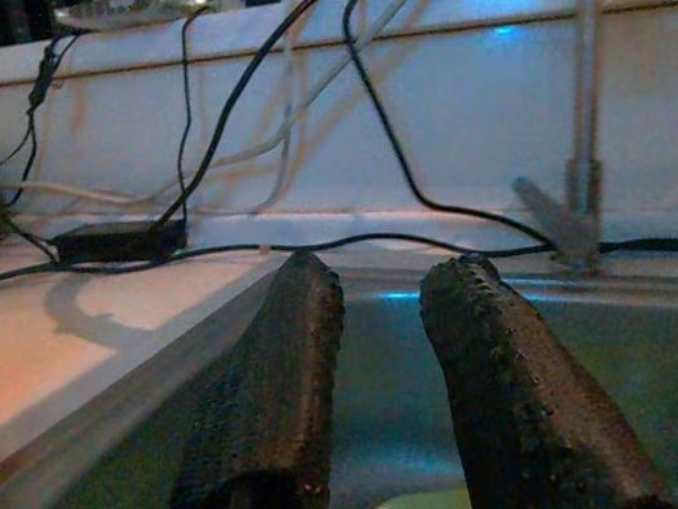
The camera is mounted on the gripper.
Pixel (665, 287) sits 37.2 centimetres from the camera.
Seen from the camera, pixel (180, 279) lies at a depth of 48.9 centimetres.
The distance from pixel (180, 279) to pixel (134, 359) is 14.9 centimetres.
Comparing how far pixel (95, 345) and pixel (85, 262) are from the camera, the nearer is pixel (95, 345).
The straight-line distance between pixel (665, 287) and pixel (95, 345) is 40.9 centimetres.
